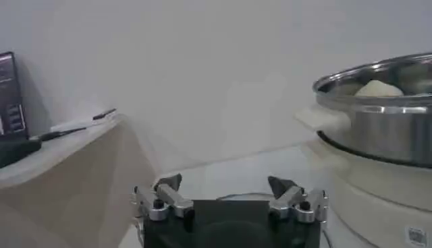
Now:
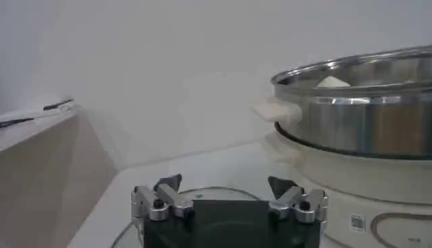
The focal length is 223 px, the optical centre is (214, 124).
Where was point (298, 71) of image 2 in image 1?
[340, 76]
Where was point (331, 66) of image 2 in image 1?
[377, 68]
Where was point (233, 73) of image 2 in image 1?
[267, 79]
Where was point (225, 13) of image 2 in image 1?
[258, 19]
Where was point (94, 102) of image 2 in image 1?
[136, 110]
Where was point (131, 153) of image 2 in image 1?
[170, 159]
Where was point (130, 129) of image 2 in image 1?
[168, 135]
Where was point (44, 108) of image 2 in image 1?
[94, 118]
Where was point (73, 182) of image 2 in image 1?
[118, 185]
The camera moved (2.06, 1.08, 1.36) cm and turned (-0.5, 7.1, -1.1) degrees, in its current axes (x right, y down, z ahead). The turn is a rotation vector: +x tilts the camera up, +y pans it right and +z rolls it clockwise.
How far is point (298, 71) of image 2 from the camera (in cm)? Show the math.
In image 1: (340, 76)
Lens distortion: small
With the camera's turn undone = (340, 76) rotated by (0.5, -7.1, 1.1) degrees = (307, 79)
Disparity in x = 307 − 298 = 9 px, too small to triangulate
Estimated depth ≈ 41.6 cm
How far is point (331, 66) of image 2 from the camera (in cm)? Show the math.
In image 1: (377, 68)
Lens distortion: small
With the camera's turn undone = (377, 68) rotated by (0.5, -7.1, 1.1) degrees = (339, 73)
Disparity in x = 339 − 331 = 8 px, too small to triangulate
Estimated depth ≈ 43.0 cm
